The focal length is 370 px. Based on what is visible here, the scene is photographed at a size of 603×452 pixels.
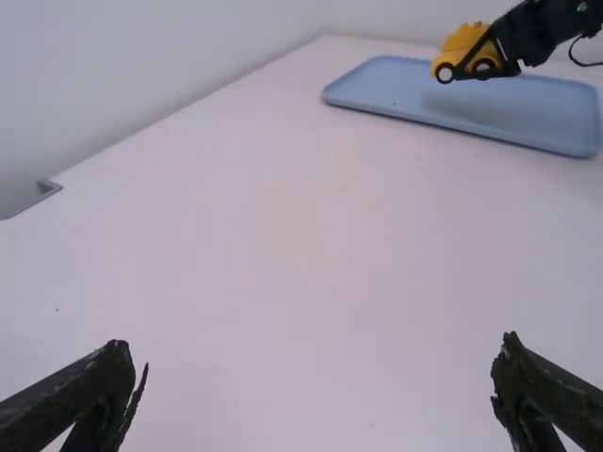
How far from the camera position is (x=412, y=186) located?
389mm

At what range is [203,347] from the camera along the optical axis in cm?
24.2

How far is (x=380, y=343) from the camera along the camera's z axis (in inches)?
9.65

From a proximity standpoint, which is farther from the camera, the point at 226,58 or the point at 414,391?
the point at 226,58

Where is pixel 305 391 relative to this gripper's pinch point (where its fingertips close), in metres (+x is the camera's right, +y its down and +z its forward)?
(-0.003, 0.063, 0.125)

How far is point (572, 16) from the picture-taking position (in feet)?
1.250

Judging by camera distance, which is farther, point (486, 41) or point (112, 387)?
point (486, 41)

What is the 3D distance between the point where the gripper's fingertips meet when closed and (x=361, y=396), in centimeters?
14.2

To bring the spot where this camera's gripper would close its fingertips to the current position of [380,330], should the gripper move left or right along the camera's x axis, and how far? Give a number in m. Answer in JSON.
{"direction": "right", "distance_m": 0.048}

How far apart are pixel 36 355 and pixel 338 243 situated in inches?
9.07

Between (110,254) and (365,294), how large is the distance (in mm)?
214

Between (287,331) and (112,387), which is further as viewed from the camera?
(287,331)

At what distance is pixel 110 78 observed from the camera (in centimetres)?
45.9

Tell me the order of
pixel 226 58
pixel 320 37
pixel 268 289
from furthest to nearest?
1. pixel 320 37
2. pixel 226 58
3. pixel 268 289

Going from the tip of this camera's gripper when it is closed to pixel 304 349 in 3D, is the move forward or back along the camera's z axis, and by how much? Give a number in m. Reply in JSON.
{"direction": "forward", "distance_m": 0.147}

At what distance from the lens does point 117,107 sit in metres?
0.479

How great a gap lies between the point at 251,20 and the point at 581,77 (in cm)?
60.5

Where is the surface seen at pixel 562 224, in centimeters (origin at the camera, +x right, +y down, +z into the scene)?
(23.8, -0.5, 34.2)

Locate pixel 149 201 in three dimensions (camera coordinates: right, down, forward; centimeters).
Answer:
(-16.1, -2.9, 36.8)

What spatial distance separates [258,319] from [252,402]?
59mm

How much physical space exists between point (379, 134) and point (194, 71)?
319mm

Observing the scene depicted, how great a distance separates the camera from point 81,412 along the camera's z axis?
0.075 meters

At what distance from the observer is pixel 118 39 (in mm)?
454

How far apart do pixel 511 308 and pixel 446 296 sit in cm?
4.6

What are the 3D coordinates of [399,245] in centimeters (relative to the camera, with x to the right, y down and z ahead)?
(7.8, 1.4, 31.9)

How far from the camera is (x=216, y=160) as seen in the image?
43.0 centimetres

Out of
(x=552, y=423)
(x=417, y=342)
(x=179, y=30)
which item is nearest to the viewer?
(x=552, y=423)
